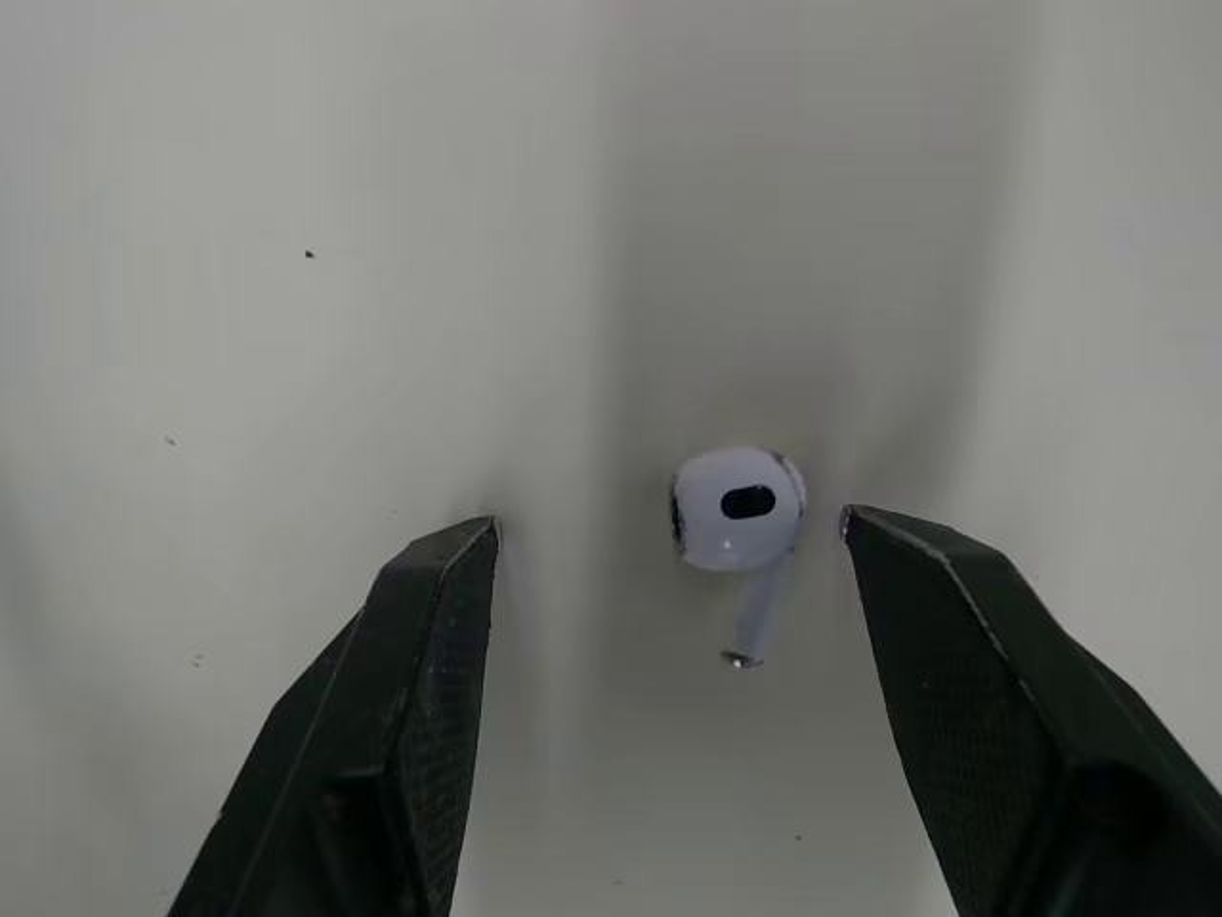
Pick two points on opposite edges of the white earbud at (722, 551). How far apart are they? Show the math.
Actual span ~ 1.7 cm
Endpoints: (674, 540), (789, 567)
Span in pixels = sqrt((789 - 674)**2 + (567 - 540)**2) = 118 px
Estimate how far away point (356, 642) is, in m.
0.069
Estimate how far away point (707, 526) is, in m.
0.098
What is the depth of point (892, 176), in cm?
8.9
